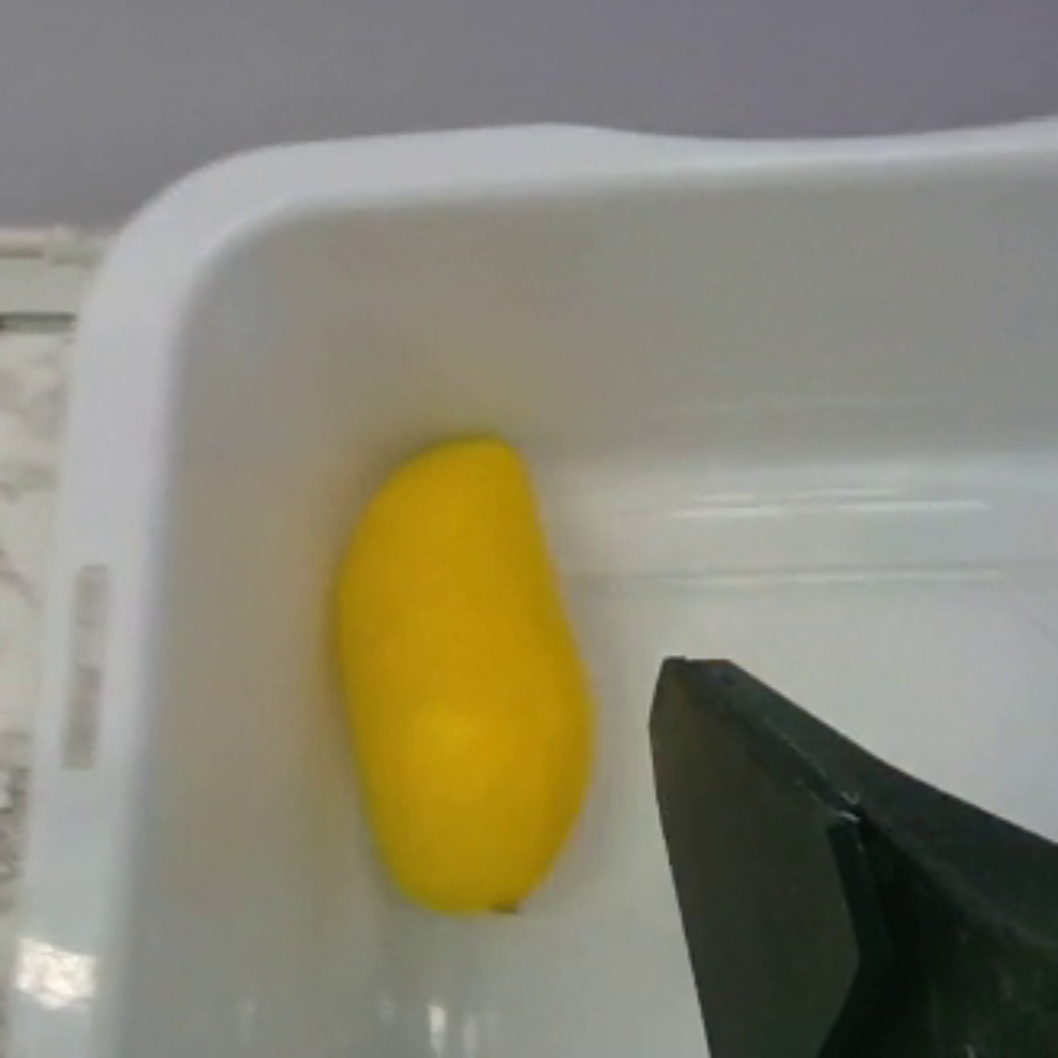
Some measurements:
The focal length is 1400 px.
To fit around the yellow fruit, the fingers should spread 6.0 cm.
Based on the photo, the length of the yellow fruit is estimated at 11.8 cm.
